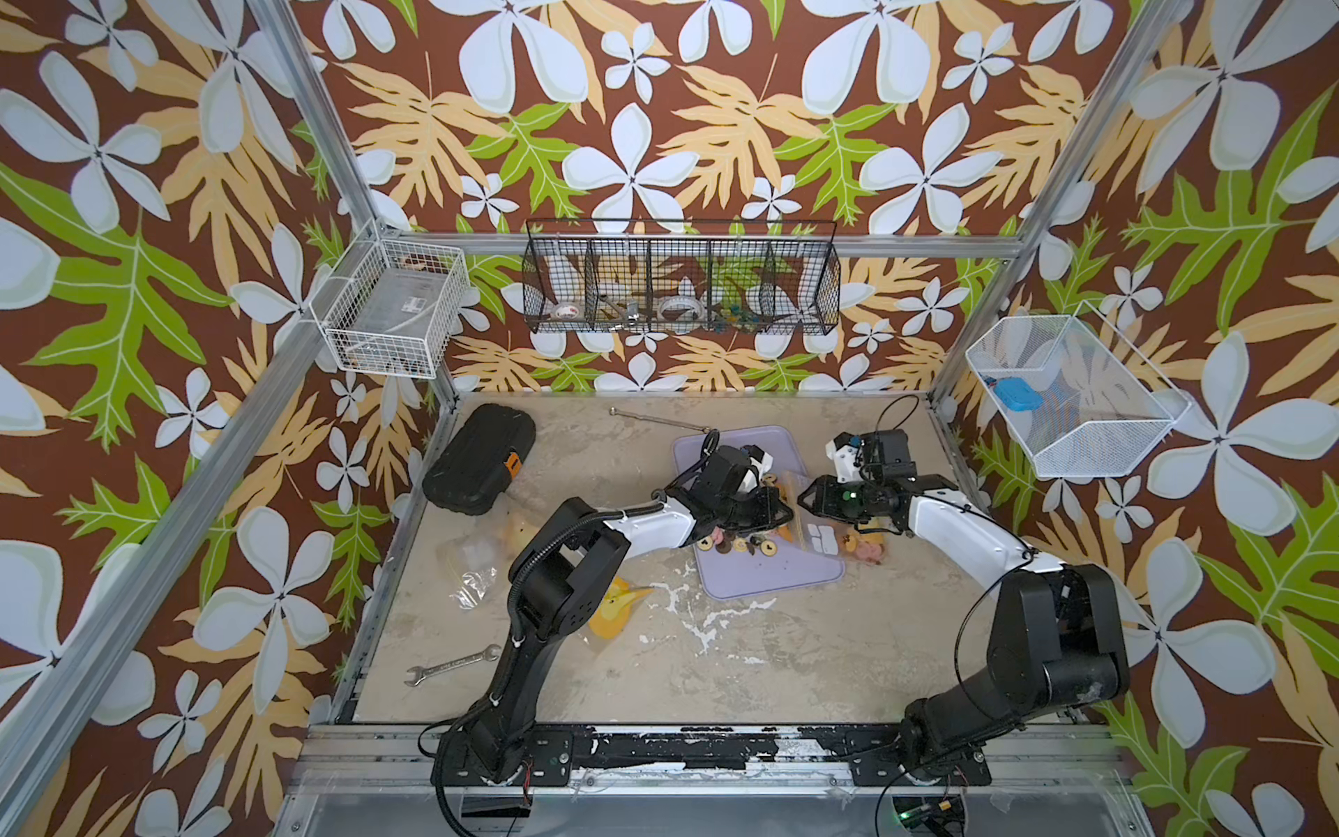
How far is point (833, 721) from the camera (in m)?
0.793
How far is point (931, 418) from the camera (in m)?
1.200
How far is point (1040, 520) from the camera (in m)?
0.927
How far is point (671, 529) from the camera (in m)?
0.683
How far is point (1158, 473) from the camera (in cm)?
69.5
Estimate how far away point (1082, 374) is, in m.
0.822
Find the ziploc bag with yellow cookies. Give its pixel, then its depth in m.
(464, 559), 0.926 m
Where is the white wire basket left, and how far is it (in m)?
(390, 307), 0.870 m
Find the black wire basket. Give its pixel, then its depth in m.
(754, 277), 0.988 m
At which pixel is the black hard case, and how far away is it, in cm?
(485, 453), 103.8 cm
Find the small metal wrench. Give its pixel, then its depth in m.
(422, 672), 0.827 m
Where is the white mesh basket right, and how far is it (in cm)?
(1104, 408), 78.6 cm
